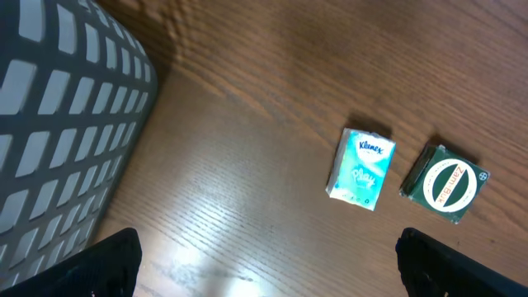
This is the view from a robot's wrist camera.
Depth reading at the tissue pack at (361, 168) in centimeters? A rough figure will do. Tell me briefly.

The depth of the tissue pack at (361, 168) is 27 centimeters.

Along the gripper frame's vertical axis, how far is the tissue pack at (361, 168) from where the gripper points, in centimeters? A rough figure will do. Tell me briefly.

You'd move 7 centimeters down.

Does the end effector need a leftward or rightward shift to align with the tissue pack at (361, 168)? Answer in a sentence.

The tissue pack at (361, 168) is positioned to the gripper's right.

